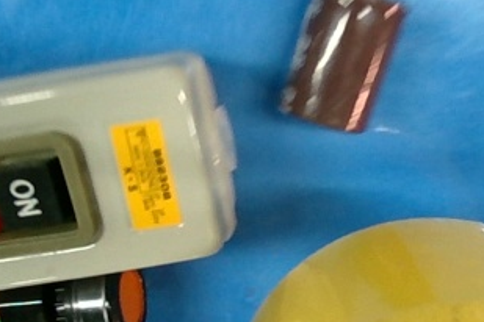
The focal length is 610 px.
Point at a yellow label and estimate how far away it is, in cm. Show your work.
Position in the image: (141, 152)
Opposite edges: (134, 124), (159, 227)
Size in pixels = √((159 - 134)² + (227 - 124)²) = 106 px
Real size ≈ 3.0 cm
Depth = focal length × real size / size in pixels = 610 × 3.0 / 106 = 17.3 cm
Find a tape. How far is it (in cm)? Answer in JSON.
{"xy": [403, 305], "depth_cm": 10.7}
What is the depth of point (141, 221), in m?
0.173
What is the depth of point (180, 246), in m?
0.177
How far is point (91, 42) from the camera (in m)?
0.204
